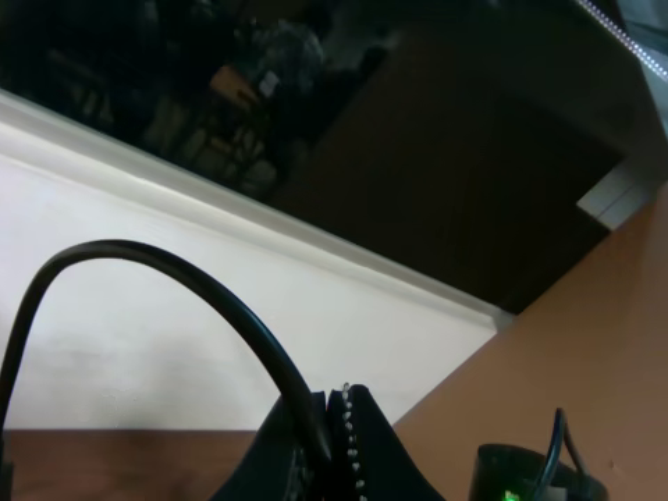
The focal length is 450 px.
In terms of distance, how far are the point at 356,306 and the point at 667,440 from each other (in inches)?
20.91

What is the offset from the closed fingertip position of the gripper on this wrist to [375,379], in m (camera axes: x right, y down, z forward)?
(0.080, 0.209, 0.759)

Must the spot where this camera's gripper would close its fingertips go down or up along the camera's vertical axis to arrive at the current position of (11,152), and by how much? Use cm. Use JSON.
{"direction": "up", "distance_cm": 10.8}

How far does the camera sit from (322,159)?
546mm

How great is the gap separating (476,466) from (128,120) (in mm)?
403

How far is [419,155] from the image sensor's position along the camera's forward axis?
0.607 m

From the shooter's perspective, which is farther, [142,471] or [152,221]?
[142,471]

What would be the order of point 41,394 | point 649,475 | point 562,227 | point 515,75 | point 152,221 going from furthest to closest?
point 562,227, point 649,475, point 515,75, point 41,394, point 152,221

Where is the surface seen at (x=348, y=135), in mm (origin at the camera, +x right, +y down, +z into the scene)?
(17, -137, 542)

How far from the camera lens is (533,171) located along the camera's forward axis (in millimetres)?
732

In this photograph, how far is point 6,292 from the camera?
407mm

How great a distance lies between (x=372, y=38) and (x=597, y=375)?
0.687 m

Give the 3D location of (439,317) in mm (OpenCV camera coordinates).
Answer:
(184, 119, 798)

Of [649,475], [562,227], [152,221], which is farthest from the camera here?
[562,227]

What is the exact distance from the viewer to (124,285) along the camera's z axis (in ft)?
1.508

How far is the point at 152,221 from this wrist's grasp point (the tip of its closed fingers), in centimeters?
37.5

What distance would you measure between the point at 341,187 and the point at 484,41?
24.3cm

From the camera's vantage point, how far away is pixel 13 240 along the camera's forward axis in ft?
1.236

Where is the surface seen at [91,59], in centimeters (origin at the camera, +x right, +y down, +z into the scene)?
(-20.7, -16.3, 38.0)

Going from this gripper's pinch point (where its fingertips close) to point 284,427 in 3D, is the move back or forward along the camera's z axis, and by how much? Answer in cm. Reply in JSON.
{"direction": "back", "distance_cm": 2.1}

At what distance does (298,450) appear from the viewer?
75mm

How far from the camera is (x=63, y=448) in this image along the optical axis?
0.551 meters

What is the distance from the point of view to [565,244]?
0.915 metres

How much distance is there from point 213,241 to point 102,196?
119 mm

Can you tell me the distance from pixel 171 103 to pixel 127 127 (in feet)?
0.156

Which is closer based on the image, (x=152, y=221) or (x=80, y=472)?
(x=152, y=221)

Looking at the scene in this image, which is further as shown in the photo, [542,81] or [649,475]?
[649,475]
